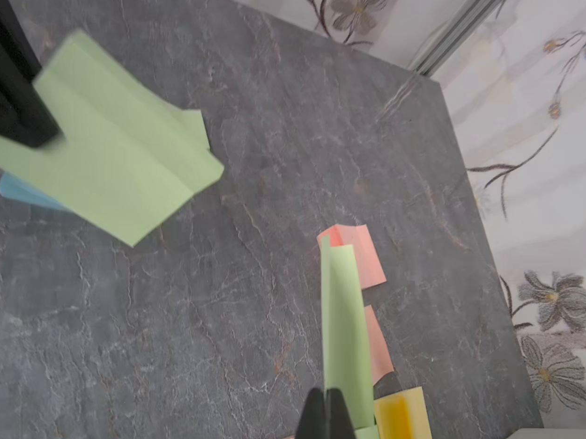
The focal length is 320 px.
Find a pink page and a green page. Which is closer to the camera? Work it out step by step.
Pink page: at (380, 361), depth ~ 38.7 cm
Green page: at (127, 164), depth ~ 15.1 cm
Compare the depths: 15.1 < 38.7
Answer: green page
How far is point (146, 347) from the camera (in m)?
0.286
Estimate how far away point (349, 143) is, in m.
0.510
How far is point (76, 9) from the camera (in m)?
0.374
